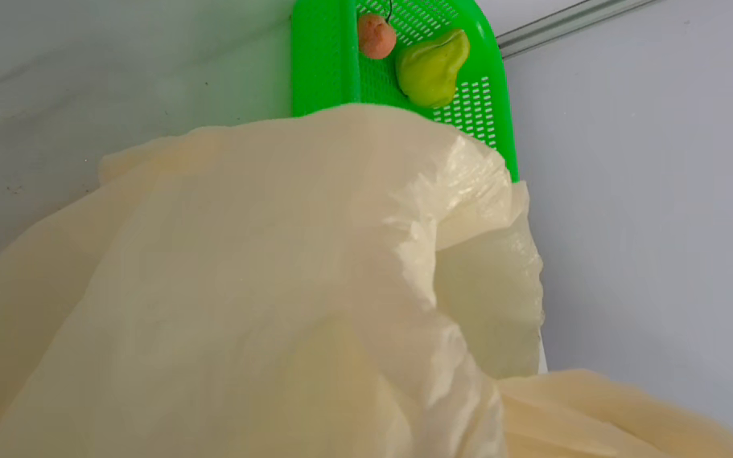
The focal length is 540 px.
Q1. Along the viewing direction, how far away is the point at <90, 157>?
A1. 34.3cm

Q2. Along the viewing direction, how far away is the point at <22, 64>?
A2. 32.4cm

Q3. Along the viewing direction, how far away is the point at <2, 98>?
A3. 31.5cm

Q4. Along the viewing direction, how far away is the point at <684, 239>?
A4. 70.3cm

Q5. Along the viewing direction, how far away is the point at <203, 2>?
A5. 41.6cm

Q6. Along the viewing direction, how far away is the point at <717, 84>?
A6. 66.2cm

